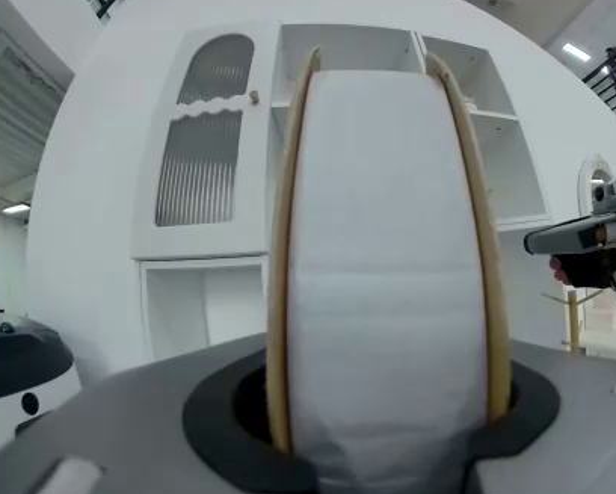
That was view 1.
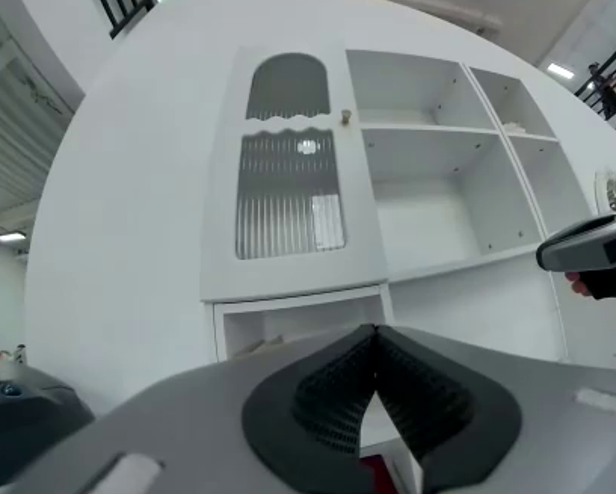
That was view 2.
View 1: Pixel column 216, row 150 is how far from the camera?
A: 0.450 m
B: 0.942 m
A
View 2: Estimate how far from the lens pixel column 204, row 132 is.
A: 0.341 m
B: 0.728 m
B
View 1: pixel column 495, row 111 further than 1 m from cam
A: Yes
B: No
B
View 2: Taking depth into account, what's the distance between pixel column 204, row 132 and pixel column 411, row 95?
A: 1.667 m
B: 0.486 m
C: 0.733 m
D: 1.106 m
C
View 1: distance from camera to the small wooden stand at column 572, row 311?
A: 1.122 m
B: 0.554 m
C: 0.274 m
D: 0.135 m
C
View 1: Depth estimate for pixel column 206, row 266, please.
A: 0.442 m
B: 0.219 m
A
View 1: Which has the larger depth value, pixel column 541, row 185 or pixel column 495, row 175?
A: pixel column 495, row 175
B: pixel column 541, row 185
A
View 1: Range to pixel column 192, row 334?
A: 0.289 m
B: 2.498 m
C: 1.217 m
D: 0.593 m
D
